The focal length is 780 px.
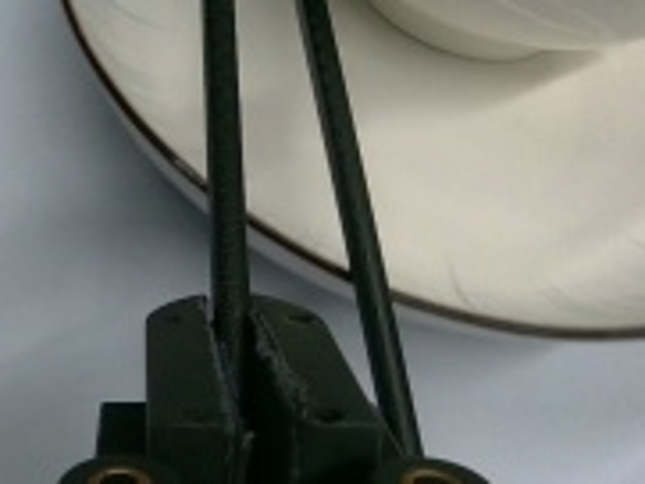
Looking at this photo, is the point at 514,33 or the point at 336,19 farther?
the point at 336,19

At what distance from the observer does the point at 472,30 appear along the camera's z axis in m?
0.17

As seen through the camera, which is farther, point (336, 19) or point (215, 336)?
point (336, 19)

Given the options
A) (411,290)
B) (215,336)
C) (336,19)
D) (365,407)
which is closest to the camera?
(365,407)

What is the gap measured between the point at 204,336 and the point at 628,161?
0.14 metres

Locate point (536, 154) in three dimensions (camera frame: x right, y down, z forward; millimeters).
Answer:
(47, -19, 194)

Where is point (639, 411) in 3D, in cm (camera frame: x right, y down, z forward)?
(6.4, 3.6, 17.5)

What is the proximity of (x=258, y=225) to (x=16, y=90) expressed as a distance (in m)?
0.09

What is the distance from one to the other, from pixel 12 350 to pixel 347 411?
8.4 cm

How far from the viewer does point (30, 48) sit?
0.583 ft

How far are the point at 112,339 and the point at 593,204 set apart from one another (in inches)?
4.36

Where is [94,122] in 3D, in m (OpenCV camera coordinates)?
(-0.051, -0.027, 0.171)

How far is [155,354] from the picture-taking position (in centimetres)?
8.9

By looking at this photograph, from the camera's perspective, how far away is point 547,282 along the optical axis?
170mm

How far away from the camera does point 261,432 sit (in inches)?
3.47

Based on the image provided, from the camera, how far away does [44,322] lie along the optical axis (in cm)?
14.3

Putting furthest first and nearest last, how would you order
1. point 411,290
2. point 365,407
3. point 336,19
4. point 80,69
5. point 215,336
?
point 336,19 > point 80,69 > point 411,290 > point 215,336 > point 365,407

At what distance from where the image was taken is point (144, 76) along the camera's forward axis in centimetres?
16.6

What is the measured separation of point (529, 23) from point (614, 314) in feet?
0.19

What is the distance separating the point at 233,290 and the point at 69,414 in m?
0.05

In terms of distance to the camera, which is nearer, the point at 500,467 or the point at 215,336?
the point at 215,336

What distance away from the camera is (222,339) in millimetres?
103

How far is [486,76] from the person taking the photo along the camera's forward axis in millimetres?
203
